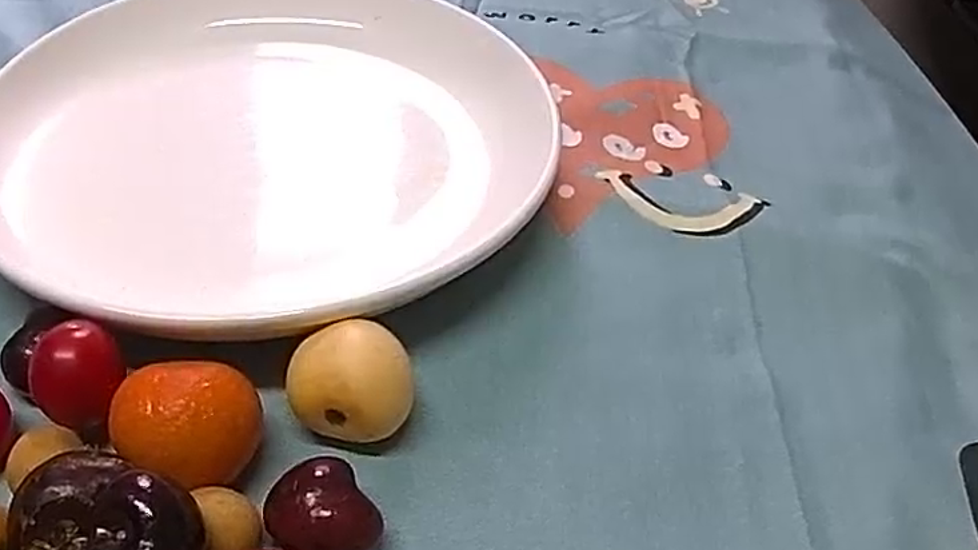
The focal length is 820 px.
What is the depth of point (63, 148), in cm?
34.2
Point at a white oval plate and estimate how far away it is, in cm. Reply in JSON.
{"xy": [256, 176], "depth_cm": 33.5}
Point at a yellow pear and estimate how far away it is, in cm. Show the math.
Position in the image: (351, 379)
Opposite edges: (284, 383), (415, 383)
Apparent size = 415 − 284 = 131 px
Physical size ≈ 3.9 cm
Depth = focal length × physical size ÷ apparent size = 820 × 3.9 ÷ 131 = 24.4 cm
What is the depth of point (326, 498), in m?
0.220
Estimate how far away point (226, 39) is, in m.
0.398
